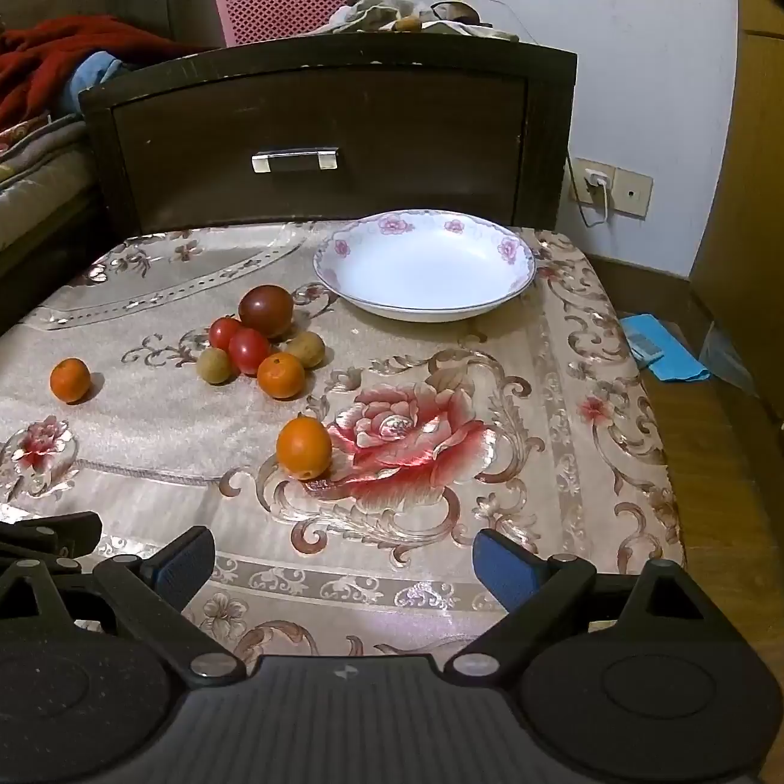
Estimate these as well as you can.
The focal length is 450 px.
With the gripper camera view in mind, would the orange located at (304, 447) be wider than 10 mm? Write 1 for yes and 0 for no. 1
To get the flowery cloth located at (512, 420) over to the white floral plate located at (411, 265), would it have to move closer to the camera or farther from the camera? Farther.
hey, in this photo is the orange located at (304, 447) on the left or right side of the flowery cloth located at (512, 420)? Left.
